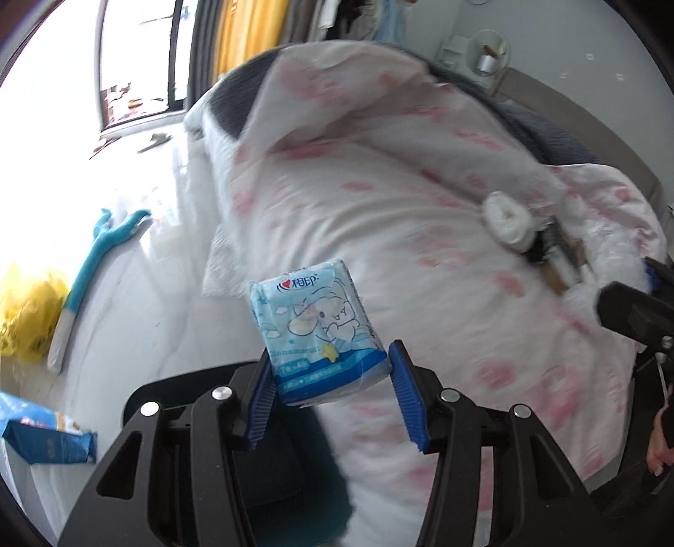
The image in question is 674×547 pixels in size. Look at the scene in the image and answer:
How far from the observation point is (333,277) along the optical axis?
0.425ft

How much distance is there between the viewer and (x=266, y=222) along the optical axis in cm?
27.2

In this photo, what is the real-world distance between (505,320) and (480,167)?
223mm

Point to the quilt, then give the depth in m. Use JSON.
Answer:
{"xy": [379, 189], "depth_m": 0.236}

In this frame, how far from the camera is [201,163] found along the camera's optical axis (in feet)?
3.386

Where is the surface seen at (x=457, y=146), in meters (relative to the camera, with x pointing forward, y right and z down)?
(0.272, 0.156, -0.169)

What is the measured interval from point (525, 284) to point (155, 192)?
46.37 inches

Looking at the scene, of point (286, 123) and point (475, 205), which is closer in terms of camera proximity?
point (286, 123)

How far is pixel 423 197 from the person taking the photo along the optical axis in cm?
24.4

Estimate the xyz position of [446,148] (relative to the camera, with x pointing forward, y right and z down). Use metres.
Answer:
(0.273, 0.140, -0.164)

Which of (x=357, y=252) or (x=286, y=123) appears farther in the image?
(x=286, y=123)

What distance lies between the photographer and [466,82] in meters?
0.311

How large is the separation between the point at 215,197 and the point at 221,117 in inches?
27.59

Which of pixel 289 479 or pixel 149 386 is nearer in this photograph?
pixel 149 386

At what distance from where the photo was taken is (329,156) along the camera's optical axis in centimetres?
27.6

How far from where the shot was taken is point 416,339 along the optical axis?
147 mm

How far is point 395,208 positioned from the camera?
0.216 meters

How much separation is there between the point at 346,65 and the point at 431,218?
0.190 m
